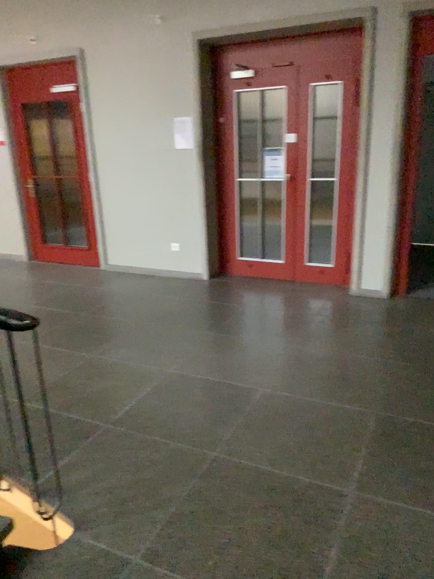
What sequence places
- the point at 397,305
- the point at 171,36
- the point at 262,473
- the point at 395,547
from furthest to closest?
the point at 171,36 > the point at 397,305 > the point at 262,473 > the point at 395,547

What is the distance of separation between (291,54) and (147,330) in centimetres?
291

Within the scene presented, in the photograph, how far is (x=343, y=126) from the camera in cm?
444

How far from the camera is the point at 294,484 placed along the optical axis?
216 centimetres

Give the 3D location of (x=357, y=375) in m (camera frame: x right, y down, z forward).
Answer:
(0.92, 0.60, 3.10)

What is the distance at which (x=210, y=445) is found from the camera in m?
2.46

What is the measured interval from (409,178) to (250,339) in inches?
80.9

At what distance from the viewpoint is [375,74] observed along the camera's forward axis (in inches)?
159

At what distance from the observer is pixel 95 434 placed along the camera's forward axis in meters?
2.59

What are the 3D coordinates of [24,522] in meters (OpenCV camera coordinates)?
(-0.75, 0.94, 1.88)

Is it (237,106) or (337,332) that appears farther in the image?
(237,106)

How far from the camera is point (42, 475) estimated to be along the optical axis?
7.58 ft

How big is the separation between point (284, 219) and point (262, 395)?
2.49m

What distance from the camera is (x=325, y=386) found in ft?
9.78

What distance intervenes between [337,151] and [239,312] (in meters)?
1.81

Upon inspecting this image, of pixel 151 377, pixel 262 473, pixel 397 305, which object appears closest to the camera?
pixel 262 473

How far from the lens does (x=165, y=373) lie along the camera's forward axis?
10.6 feet

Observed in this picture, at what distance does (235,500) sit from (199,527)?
21cm

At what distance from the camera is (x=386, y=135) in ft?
13.7

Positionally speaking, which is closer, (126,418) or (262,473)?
(262,473)

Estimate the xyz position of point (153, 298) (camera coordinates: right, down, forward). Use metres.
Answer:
(-0.62, 0.15, 4.71)

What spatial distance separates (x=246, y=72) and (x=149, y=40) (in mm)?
1023
